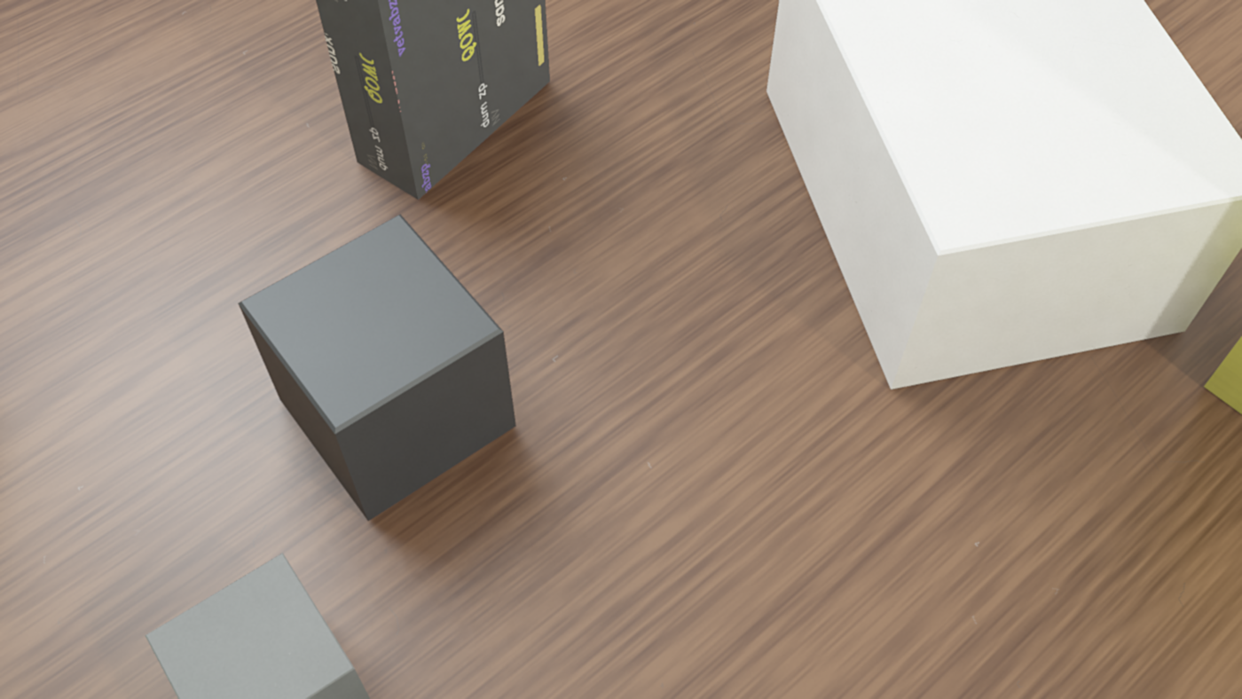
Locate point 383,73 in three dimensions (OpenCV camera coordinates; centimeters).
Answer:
(-6.6, -7.7, 34.0)

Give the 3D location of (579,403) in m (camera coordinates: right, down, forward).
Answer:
(-0.012, 0.015, 0.341)

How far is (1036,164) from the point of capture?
30.8 cm

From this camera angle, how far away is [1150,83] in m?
0.325

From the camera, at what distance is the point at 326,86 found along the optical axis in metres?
0.411

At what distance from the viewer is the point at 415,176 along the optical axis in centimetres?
37.3

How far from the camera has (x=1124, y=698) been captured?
29.4 cm

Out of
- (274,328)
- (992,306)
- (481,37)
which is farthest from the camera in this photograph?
(481,37)

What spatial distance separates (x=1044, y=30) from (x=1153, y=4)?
5.05 inches

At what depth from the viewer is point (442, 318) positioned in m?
0.299

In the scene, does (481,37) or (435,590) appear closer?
(435,590)

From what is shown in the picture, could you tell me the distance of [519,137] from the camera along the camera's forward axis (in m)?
0.398

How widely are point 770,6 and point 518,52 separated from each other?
0.336 feet

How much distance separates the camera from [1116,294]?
32.8cm

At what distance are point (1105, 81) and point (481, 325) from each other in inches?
7.04

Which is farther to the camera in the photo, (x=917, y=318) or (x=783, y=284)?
(x=783, y=284)

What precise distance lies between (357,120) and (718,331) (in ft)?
0.416

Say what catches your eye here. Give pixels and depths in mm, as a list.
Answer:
- block [384, 363]: 291 mm
